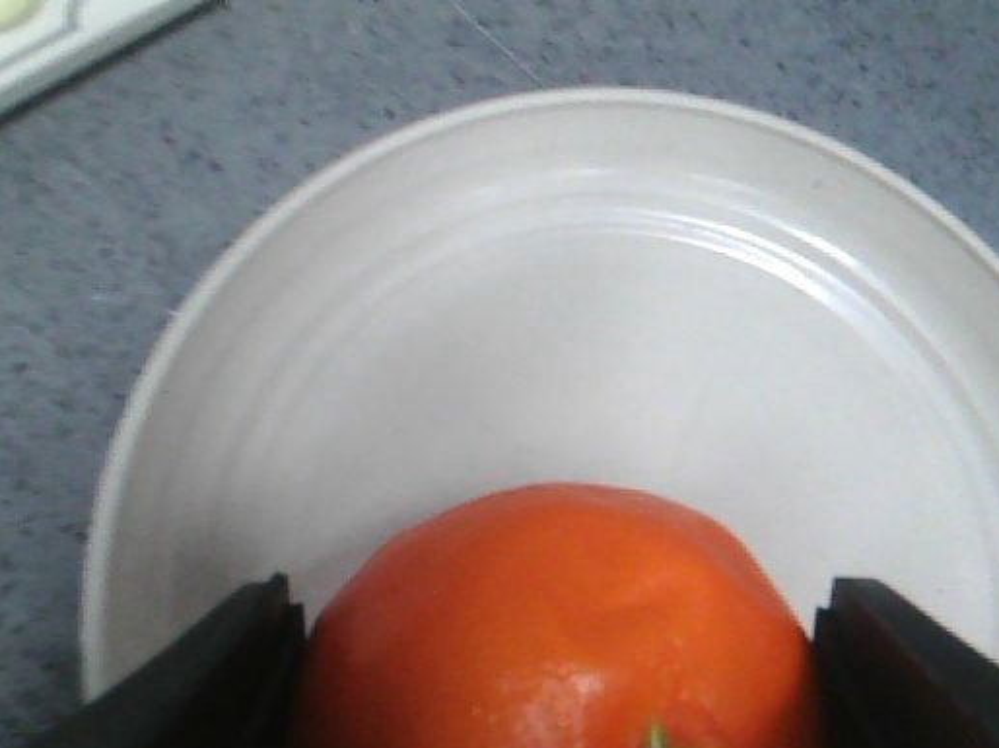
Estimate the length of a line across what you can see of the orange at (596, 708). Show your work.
Physical size ≈ 5.6 cm
Endpoints: (296, 708), (817, 708)
Apparent size = 817 - 296 = 521 px
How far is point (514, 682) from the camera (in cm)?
9.0
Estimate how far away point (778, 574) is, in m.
0.204
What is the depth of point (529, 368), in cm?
20.9
